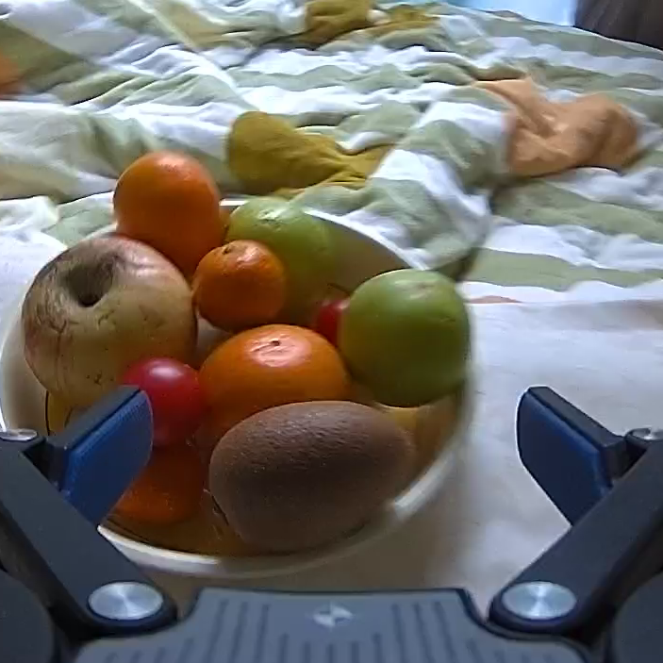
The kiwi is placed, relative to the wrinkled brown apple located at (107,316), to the right in this shot.
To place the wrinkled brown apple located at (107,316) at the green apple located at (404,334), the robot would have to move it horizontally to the right in the image.
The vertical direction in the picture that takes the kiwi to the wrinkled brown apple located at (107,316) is up.
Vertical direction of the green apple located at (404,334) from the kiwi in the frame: up
